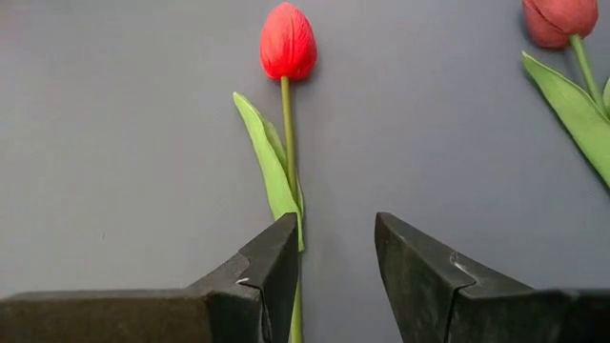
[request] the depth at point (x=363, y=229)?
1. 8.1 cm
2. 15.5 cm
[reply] 2
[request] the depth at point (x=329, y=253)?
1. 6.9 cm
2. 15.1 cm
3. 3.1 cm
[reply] 2
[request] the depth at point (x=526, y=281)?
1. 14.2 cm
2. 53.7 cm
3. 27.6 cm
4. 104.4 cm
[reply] 1
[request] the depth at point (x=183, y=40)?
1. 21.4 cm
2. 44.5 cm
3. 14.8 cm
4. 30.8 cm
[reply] 1
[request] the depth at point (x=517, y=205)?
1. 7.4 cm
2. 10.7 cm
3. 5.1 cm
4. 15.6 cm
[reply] 4
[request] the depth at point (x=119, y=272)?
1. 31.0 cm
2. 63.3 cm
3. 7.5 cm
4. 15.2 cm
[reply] 4
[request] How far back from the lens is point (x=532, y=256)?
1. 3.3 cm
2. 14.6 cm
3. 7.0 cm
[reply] 2
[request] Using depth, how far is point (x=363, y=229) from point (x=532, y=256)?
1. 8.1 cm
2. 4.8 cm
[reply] 1
